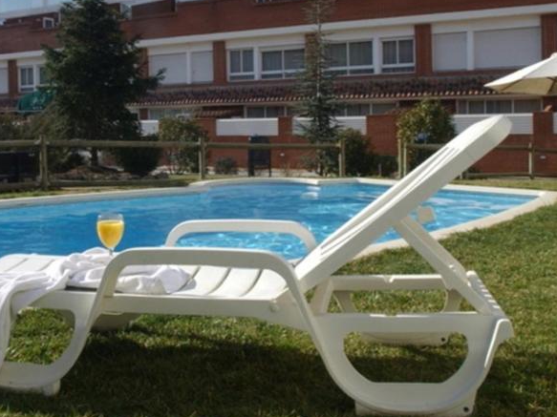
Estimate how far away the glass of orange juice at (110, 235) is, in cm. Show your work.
Edges: (110, 213), (110, 253)
Real span ~ 20.6 cm
Apparent span = 253 - 213 = 40 px
Focal length ~ 730 px
Distance from the camera = focal length * real span / apparent span = 730 * 20.6 / 40 = 376.0 cm
